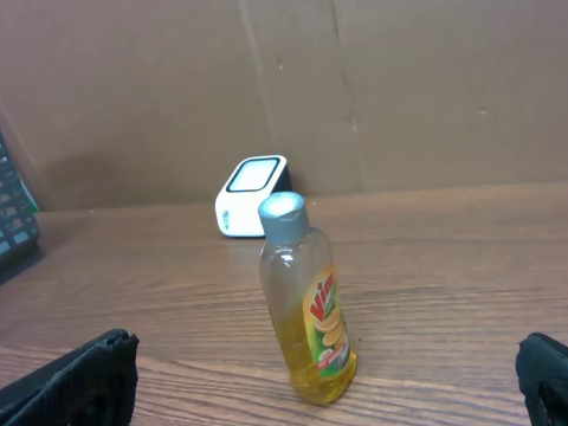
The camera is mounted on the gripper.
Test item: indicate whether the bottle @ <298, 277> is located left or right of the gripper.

left

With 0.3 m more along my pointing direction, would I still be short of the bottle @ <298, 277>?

no

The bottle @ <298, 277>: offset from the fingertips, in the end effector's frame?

left: 0.026 m, down: 0.074 m and forward: 0.141 m

